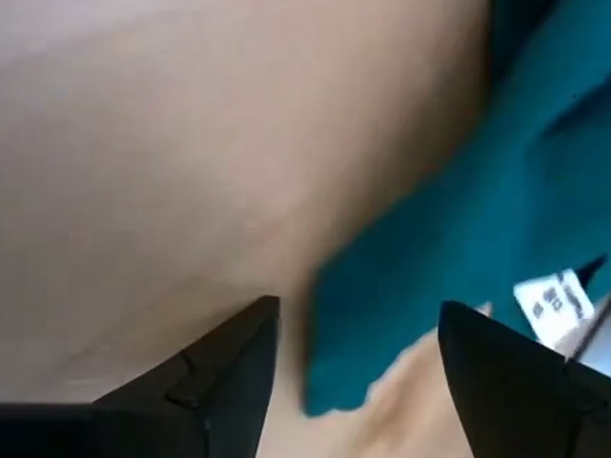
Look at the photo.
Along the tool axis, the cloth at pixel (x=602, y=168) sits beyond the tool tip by 6.6 cm.
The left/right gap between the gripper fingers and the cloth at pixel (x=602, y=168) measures 9.5 cm to the right.
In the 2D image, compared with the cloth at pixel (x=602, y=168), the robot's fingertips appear lower.
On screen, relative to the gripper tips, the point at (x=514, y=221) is higher.
